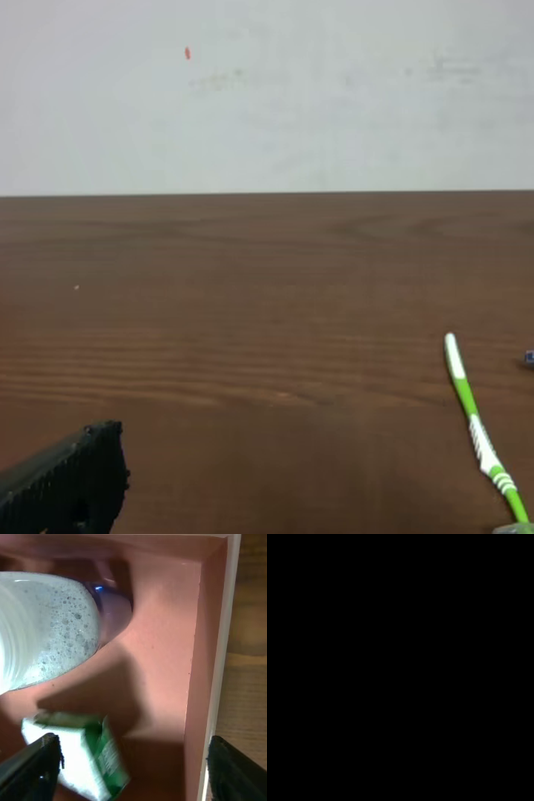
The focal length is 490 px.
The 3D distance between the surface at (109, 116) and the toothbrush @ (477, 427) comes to 52.9 centimetres.
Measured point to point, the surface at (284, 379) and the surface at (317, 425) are 4.8 centimetres apart.
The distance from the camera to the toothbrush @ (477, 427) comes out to 27.4 centimetres.
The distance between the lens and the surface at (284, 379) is 34.5 centimetres.
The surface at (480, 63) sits 50.1 centimetres from the camera.
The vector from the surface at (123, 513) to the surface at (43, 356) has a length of 16.8 centimetres.
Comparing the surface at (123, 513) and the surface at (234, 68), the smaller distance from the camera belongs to the surface at (123, 513).
